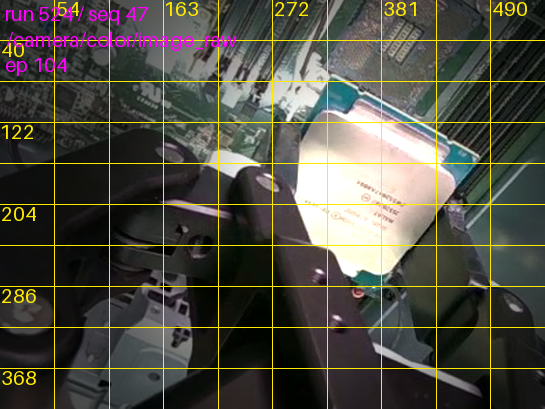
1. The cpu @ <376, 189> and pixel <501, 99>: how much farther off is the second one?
approximately 0.123 metres
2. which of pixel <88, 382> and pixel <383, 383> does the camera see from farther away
pixel <88, 382>
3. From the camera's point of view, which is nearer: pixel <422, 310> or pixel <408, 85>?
pixel <422, 310>
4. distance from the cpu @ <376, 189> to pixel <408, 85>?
approximately 0.142 metres
